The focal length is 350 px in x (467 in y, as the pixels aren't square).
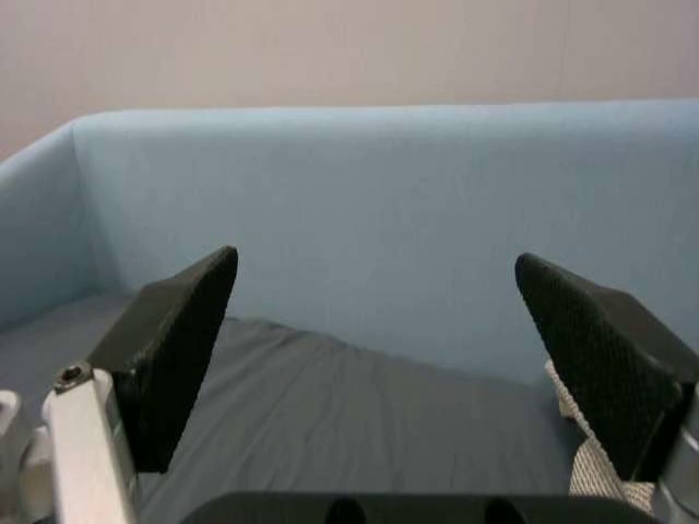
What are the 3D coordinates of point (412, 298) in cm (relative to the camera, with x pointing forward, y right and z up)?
(67.2, 12.7, -4.8)

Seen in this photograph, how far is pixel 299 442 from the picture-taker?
1.565 feet

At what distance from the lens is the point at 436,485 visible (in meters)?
0.428

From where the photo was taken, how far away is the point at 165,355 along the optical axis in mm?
83

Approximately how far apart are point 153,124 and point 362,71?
494 millimetres

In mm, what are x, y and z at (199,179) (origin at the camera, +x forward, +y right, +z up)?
(790, -327, 143)

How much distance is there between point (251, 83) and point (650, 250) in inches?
31.77

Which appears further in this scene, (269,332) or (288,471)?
(269,332)

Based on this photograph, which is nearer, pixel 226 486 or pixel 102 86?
pixel 226 486

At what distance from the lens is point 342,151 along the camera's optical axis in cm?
67.0

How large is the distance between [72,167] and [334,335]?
72.7cm

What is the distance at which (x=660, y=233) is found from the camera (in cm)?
52.7

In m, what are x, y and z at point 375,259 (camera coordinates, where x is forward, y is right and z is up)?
(0.683, 0.057, 0.008)

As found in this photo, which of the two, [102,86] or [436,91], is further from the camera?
[102,86]

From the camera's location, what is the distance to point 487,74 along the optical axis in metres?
0.679

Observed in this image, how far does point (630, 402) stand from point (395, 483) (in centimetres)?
39.3

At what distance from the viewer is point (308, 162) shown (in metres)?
0.696

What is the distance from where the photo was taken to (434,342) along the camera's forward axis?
0.671m

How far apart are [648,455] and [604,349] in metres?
0.019

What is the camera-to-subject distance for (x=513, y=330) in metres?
0.622

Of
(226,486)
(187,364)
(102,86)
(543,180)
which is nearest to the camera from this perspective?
(187,364)

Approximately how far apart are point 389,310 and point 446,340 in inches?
4.49

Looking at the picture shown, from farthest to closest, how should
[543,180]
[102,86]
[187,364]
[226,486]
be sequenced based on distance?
[102,86] → [543,180] → [226,486] → [187,364]
